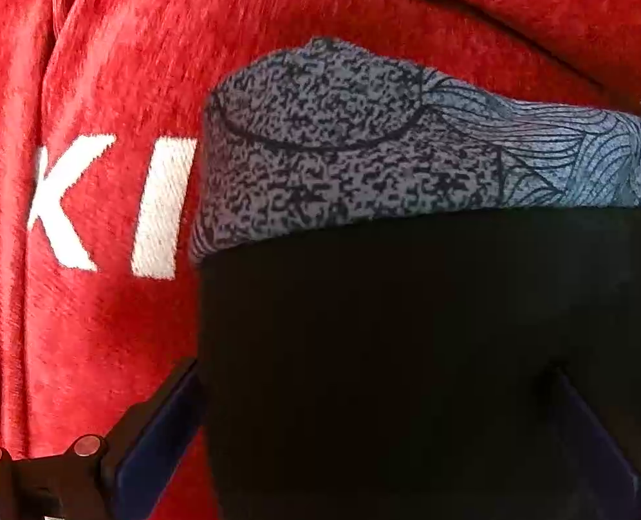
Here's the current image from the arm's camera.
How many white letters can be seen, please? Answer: Two white letters can be seen.
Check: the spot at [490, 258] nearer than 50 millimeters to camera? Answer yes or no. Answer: no
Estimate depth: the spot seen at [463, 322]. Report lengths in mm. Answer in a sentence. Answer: The z-distance from the camera to the spot seen at [463, 322] is 98 millimeters.
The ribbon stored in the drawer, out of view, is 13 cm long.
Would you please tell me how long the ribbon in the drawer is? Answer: 13 cm long.
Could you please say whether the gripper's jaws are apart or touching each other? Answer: The gripper's jaws are apart.
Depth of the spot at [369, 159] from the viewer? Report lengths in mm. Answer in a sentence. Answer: Measured from the camera, the spot at [369, 159] is 100 millimeters away.
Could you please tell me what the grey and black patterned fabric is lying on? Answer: On the fuzzy red fabric.
